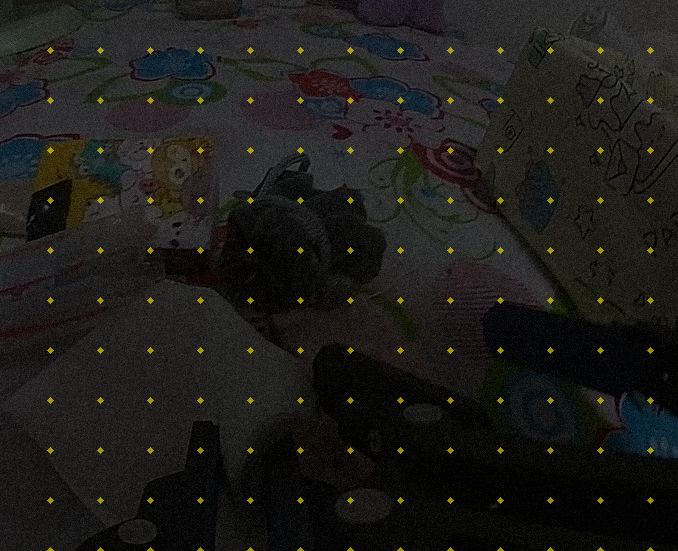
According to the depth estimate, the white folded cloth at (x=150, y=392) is 12.0cm from the camera.
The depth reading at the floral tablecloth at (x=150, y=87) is 31.8cm.
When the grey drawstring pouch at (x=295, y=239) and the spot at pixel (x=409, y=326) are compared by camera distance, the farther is the spot at pixel (x=409, y=326).
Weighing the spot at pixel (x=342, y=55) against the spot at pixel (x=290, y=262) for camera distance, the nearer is the spot at pixel (x=290, y=262).
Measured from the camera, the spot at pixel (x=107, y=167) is 17.1cm away.
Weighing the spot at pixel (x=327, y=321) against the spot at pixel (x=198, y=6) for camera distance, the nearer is the spot at pixel (x=327, y=321).
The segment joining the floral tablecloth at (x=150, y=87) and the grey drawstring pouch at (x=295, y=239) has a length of 23.5cm.
